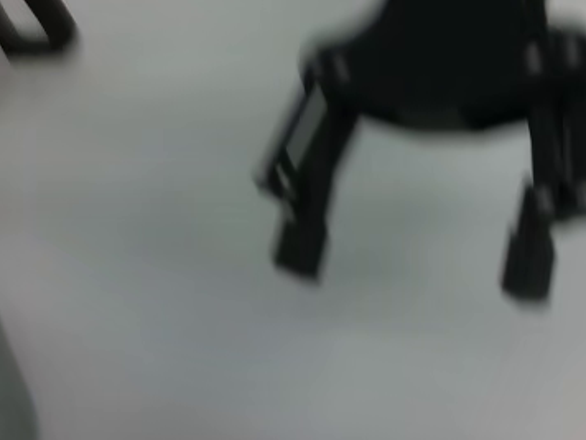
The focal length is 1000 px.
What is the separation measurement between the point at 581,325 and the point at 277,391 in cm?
12.7

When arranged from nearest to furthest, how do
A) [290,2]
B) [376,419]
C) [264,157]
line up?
[376,419]
[264,157]
[290,2]

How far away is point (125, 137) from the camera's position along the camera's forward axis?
1.717ft

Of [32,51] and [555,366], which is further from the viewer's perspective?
[32,51]

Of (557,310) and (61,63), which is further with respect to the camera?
(61,63)

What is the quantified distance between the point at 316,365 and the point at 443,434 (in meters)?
0.058

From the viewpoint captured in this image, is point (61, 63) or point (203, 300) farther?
point (61, 63)

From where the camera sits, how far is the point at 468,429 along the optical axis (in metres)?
0.387

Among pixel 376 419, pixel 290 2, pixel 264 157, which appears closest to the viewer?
pixel 376 419

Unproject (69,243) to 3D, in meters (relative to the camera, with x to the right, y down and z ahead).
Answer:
(-0.106, 0.011, 0.472)

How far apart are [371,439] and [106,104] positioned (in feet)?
0.827

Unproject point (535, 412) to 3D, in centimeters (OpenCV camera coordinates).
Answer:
(9.2, 7.3, 39.1)

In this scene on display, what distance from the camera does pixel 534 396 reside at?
396 mm

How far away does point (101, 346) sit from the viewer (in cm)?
42.7

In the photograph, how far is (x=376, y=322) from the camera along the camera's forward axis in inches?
16.79

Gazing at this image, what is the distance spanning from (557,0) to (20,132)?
309mm

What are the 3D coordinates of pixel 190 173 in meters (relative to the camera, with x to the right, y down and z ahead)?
(-0.052, -0.023, 0.500)

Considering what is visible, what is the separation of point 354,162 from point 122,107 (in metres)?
0.134

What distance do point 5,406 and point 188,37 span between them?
1.003 feet

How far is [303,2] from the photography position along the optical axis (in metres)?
0.598

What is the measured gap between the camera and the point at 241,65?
1.836 ft

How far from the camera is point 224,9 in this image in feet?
1.964

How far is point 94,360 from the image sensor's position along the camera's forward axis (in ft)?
1.385
